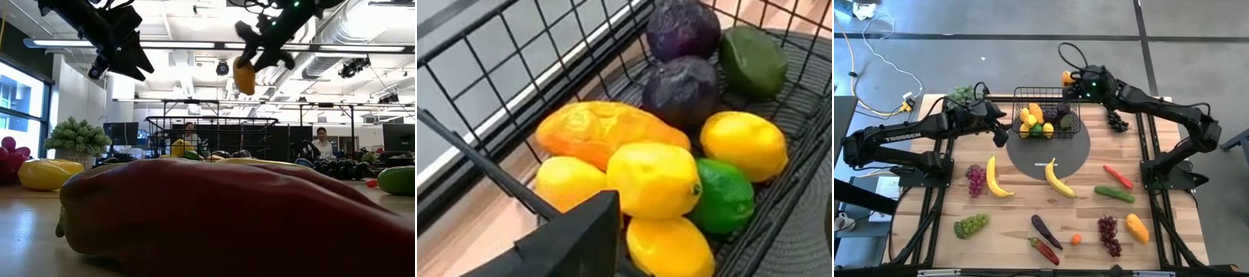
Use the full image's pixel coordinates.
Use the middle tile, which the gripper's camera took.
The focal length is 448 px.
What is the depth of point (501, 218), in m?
0.335
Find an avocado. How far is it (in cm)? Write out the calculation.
Position in the image: (754, 63)
Opposite edges: (753, 26), (753, 97)
Apparent span = 97 − 26 = 71 px
Real span ≈ 6.6 cm
Distance from the camera = focal length × real span ÷ apparent span = 448 × 6.6 ÷ 71 = 41.6 cm
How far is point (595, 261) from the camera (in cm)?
8.5
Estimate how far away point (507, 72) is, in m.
1.483
